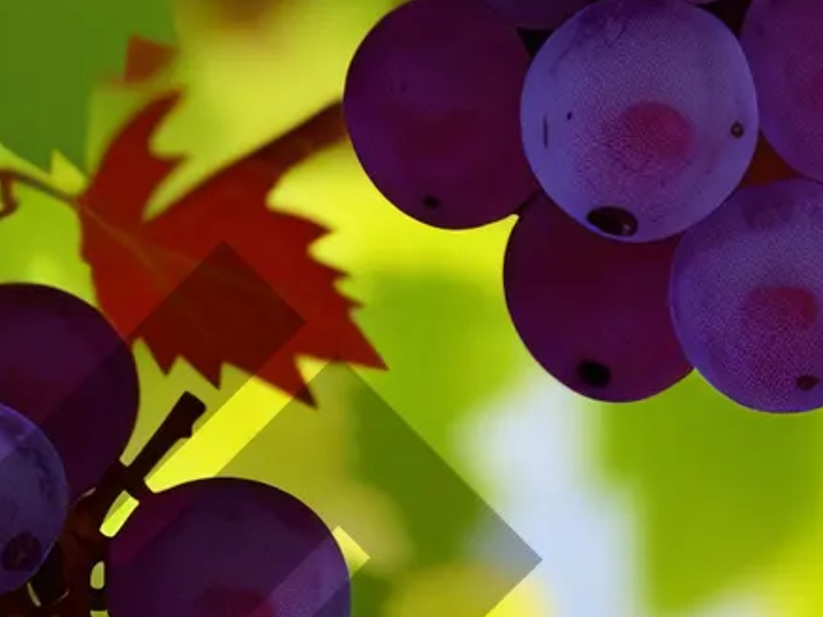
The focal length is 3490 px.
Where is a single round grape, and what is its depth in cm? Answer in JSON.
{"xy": [639, 117], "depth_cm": 24.8}
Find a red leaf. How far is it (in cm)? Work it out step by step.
Location: (217, 258)
Edges: (96, 164), (378, 365)
Span in the image = sqrt((378 - 96)**2 + (365 - 164)**2) = 346 px
Actual span ~ 2.9 cm
Distance = focal length * actual span / span in the image = 3490 * 2.9 / 346 = 29.3 cm
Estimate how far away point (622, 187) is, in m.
0.251
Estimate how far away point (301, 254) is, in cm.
30.3
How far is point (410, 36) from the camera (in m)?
0.258
